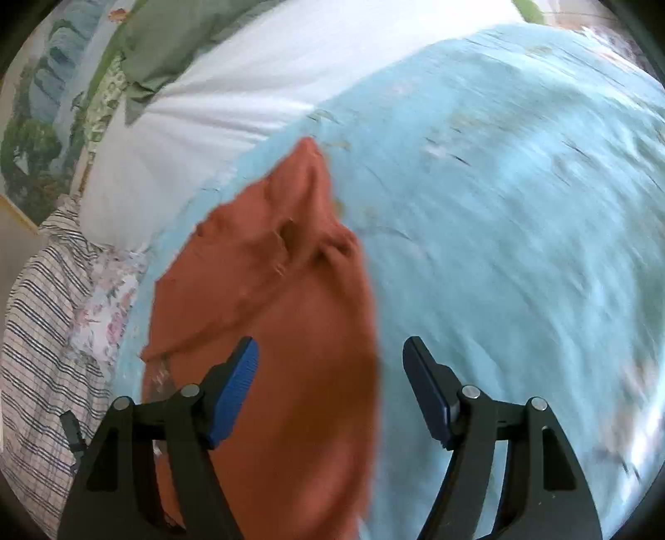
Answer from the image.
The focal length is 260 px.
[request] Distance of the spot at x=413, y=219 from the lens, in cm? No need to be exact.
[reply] About 18 cm.
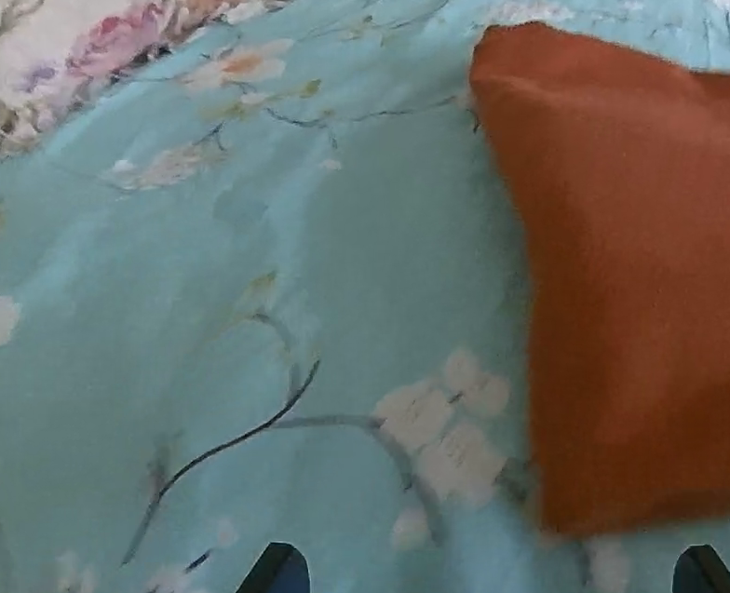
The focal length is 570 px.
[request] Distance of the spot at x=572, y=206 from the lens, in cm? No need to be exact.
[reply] About 19 cm.
